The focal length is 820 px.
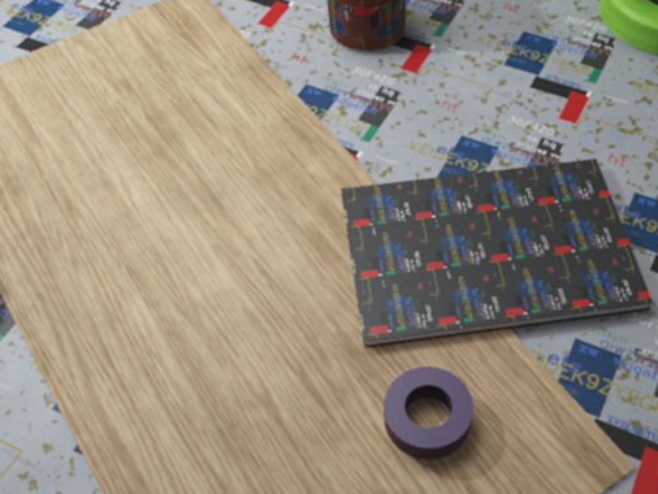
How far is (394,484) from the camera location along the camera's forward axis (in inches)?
20.83

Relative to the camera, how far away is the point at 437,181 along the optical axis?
2.209ft

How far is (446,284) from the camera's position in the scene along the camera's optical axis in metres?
0.611

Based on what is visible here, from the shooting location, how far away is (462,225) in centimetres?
64.3

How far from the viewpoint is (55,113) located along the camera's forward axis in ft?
2.512

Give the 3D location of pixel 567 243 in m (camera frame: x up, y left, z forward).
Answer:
(0.003, -0.186, 0.625)

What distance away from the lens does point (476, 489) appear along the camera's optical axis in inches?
20.56

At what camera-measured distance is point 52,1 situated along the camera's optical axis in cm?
87.1

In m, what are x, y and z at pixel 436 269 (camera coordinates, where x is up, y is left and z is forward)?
(-0.017, -0.082, 0.619)

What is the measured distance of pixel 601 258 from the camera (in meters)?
0.615
